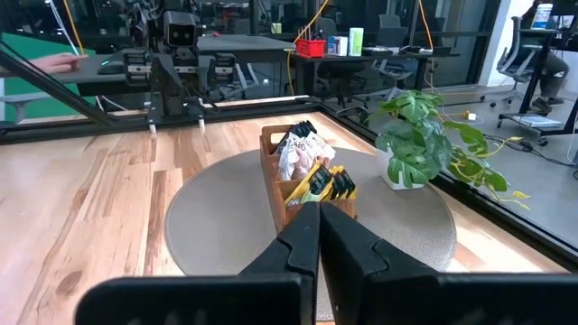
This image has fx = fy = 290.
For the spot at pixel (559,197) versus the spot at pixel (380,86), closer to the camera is the spot at pixel (559,197).
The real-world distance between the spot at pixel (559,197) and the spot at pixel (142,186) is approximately 235.2 cm.
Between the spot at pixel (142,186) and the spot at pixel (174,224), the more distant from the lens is the spot at pixel (142,186).
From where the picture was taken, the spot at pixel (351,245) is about 7.3 cm away.
